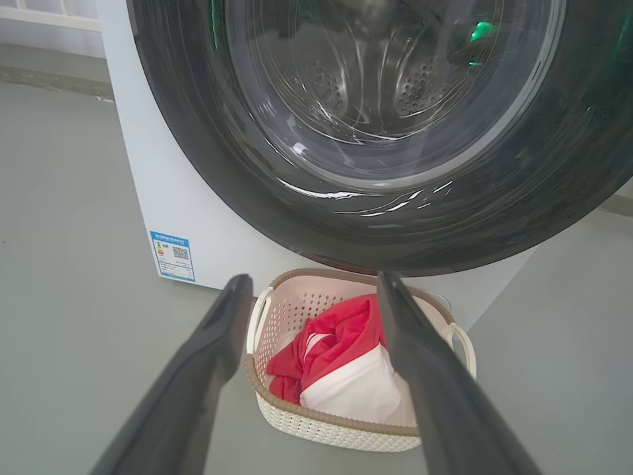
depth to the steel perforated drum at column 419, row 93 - 15.9 in
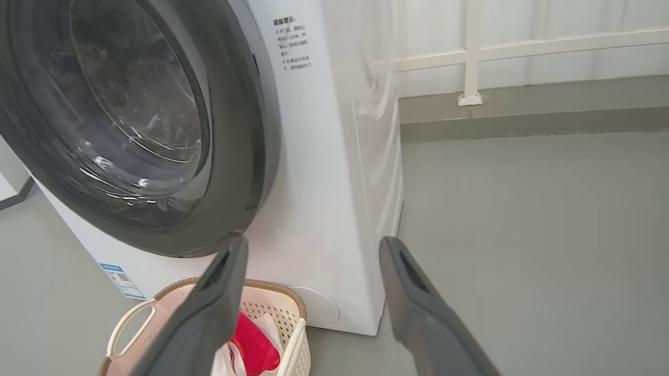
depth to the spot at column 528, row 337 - 22.1 in
